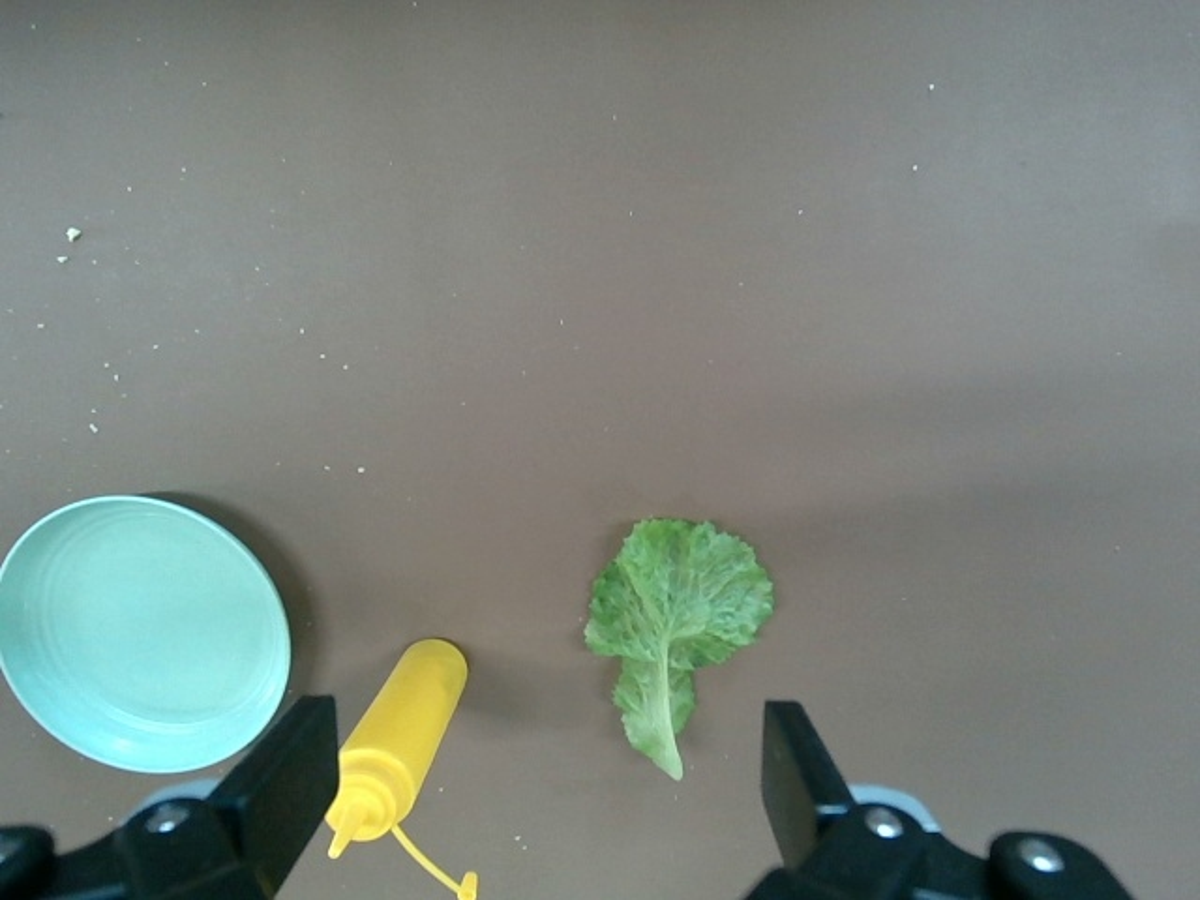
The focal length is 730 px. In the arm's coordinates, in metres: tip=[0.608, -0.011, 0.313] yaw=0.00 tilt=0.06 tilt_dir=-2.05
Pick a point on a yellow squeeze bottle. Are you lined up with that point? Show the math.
Yellow squeeze bottle: pixel (385, 758)
Spot straight below the gripper: (597, 464)
Gap right in the picture ≈ -0.104 m
Gap up in the picture ≈ -0.125 m
Picture right, in the arm's axes = (cos(yaw), sin(yaw)) = (cos(0.00), sin(0.00)) = (1.000, 0.000)
Picture up, in the arm's axes = (-sin(yaw), cos(yaw)) = (0.000, 1.000)
Move = gap right × picture right + gap up × picture up = -0.104 × (1.000, 0.000) + (-0.125) × (0.000, 1.000) = (-0.104, -0.125) m
New position = tip + move = (0.608, -0.011) + (-0.104, -0.125) = (0.504, -0.136) m
Length of the move = √((-0.104)² + (-0.125)²) = 0.163 m
Lined up (within 0.02 m)? 0.163 ≥ 0.02, so no
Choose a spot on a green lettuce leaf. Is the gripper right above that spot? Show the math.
Green lettuce leaf: pixel (685, 595)
Spot straight below the gripper: (597, 464)
Gap right in the picture ≈ 0.057 m
Gap up in the picture ≈ -0.083 m
Picture right, in the arm's axes = (cos(yaw), sin(yaw)) = (cos(0.00), sin(0.00)) = (1.000, 0.000)
Picture up, in the arm's axes = (-sin(yaw), cos(yaw)) = (0.000, 1.000)
Move = gap right × picture right + gap up × picture up = 0.057 × (1.000, 0.000) + (-0.083) × (0.000, 1.000) = (0.057, -0.083) m
New position = tip + move = (0.608, -0.011) + (0.057, -0.083) = (0.665, -0.094) m
Length of the move = √(0.057² + (-0.083)²) = 0.101 m
Lined up (within 0.02 m)? 0.101 ≥ 0.02, so no
